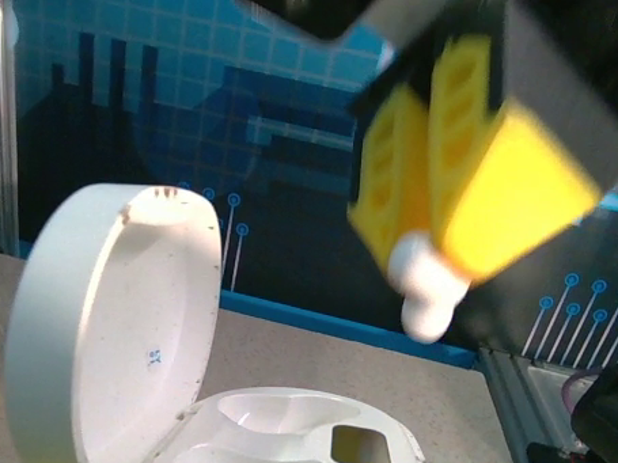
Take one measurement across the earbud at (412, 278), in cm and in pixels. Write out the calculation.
Actual span ~ 2.4 cm
Endpoints: (392, 253), (450, 323)
Apparent span = sqrt((450 - 392)**2 + (323 - 253)**2) = 91 px
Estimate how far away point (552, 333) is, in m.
0.72
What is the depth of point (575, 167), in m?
0.12
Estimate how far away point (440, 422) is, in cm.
57.2
